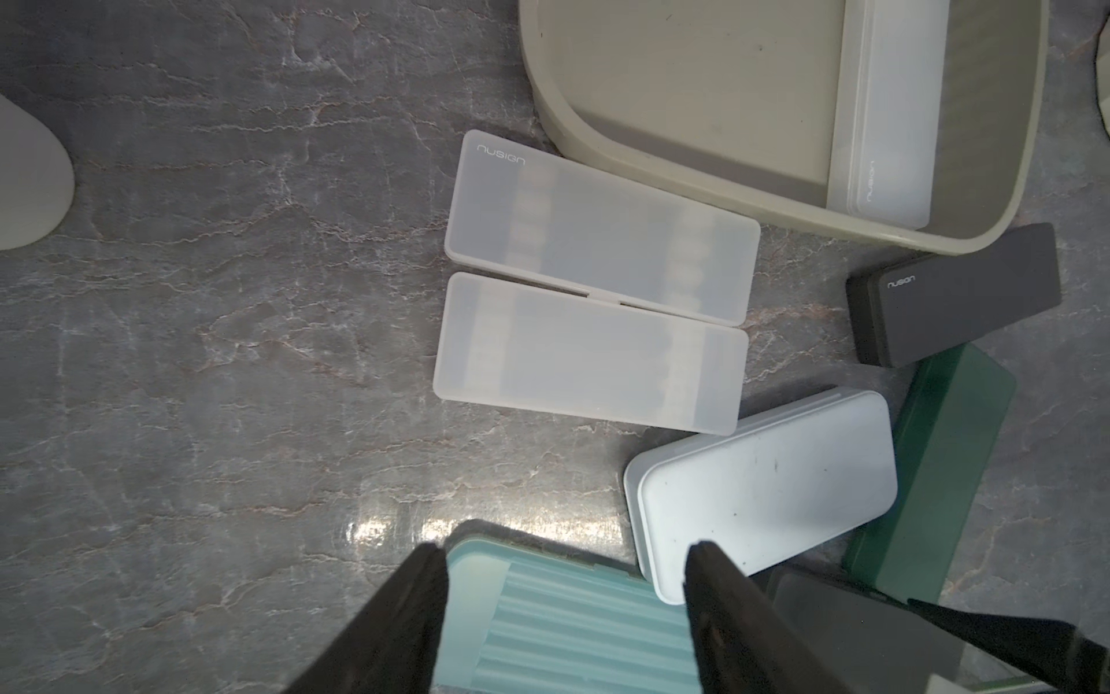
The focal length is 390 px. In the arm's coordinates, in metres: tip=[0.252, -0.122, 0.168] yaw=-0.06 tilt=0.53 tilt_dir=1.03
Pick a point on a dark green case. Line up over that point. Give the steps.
Dark green case: pixel (937, 456)
Spot straight below the gripper: (493, 426)
Offset right in the image ≈ 0.336 m
Offset up in the image ≈ -0.034 m
Image right, in the arm's axes = (cos(yaw), sin(yaw)) = (cos(-0.06), sin(-0.06)) = (0.998, -0.060)
Image up, in the arm's axes = (-sin(yaw), cos(yaw)) = (0.060, 0.998)
Move = offset right × image right + offset up × image up = 0.336 × (0.998, -0.060) + (-0.034) × (0.060, 0.998) = (0.333, -0.054) m
Goal = tip + move = (0.252, -0.122) + (0.333, -0.054) = (0.585, -0.176) m
Length of the move = √(0.333² + (-0.054)²) = 0.337 m
Lined up to begin with (within 0.02 m)? 0.337 ≥ 0.02, so no
